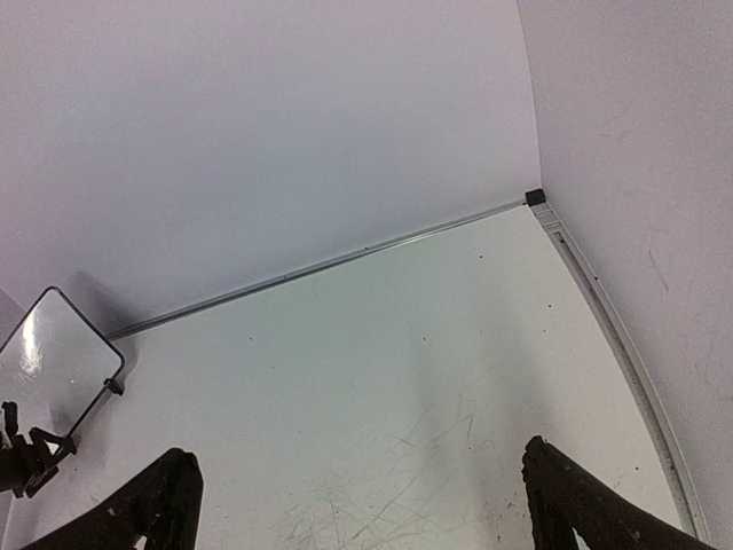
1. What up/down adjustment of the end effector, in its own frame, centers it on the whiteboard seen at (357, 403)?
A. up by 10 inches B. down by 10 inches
B
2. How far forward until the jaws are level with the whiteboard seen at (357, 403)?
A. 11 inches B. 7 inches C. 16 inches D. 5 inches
A
